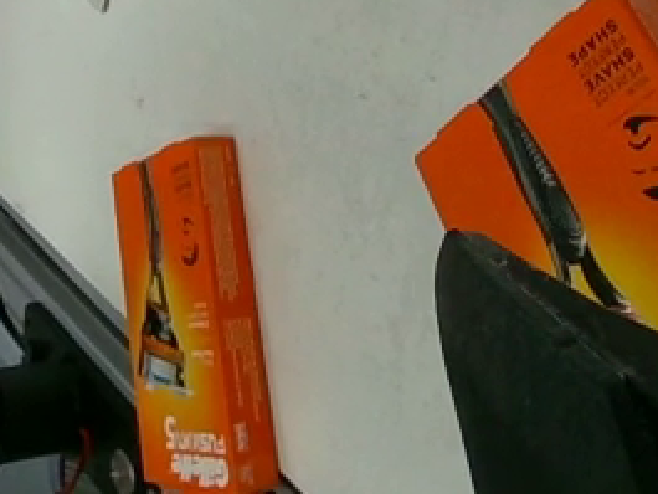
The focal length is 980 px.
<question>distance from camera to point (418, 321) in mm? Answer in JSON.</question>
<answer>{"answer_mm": 404}</answer>
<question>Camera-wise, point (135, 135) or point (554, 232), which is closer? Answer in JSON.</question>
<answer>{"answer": "point (554, 232)"}</answer>
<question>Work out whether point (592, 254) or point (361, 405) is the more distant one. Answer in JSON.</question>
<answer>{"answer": "point (361, 405)"}</answer>
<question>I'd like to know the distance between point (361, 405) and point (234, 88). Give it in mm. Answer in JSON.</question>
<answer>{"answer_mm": 171}</answer>
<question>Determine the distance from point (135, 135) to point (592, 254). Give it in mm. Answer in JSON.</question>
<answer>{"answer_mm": 355}</answer>
